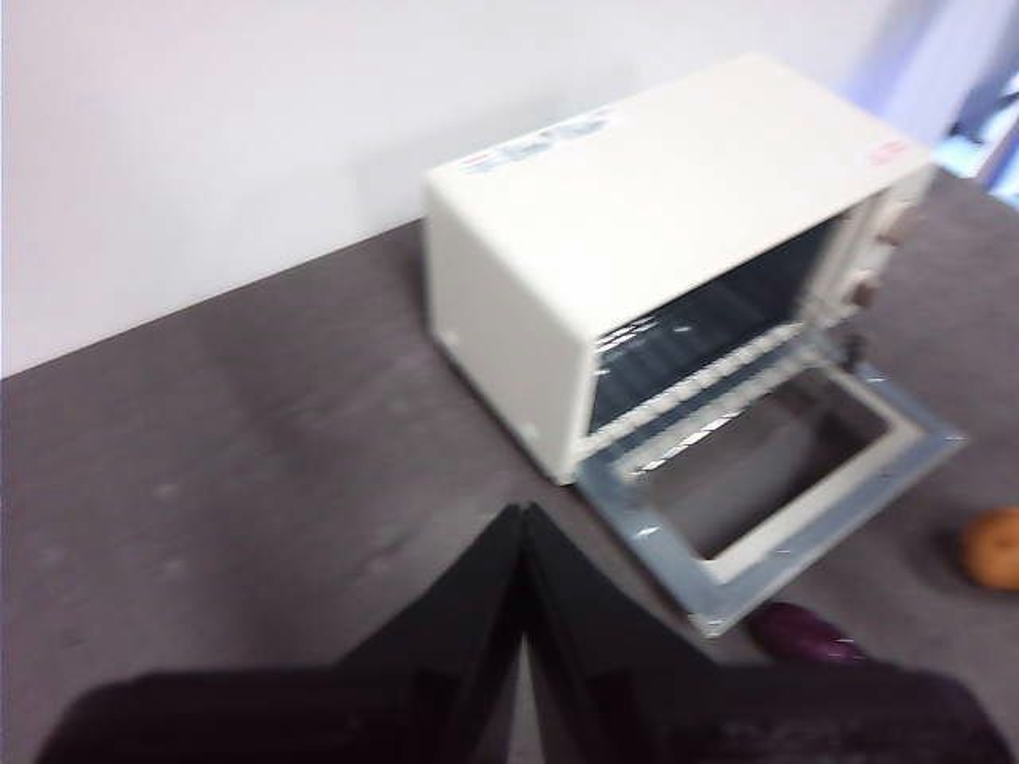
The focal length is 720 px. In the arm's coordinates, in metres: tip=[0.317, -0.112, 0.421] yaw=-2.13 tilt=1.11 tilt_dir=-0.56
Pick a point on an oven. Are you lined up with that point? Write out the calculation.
Oven: at (637, 237)
Where the gripper would land, going straight down: below the image
Offset right in the image ≈ 0.081 m
Offset up in the image ≈ 0.350 m
Image right, in the arm's axes = (cos(yaw), sin(yaw)) = (cos(-2.13), sin(-2.13)) = (-0.531, -0.848)
Image up, in the arm's axes = (-sin(yaw), cos(yaw)) = (0.848, -0.531)
Move = offset right × image right + offset up × image up = 0.081 × (-0.531, -0.848) + 0.350 × (0.848, -0.531) = (0.254, -0.255) m
Goal = tip + move = (0.317, -0.112) + (0.254, -0.255) = (0.571, -0.367) m
Distance to move = √(0.254² + (-0.255)²) = 0.360 m
Lined up (within 0.02 m)? 0.360 ≥ 0.02, so no
